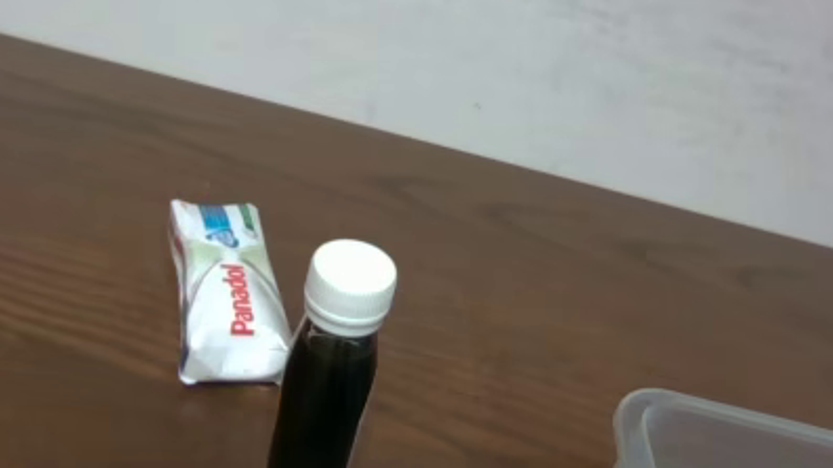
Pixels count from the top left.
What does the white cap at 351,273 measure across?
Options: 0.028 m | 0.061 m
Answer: 0.028 m
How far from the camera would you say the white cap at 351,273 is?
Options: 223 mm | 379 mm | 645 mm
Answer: 223 mm
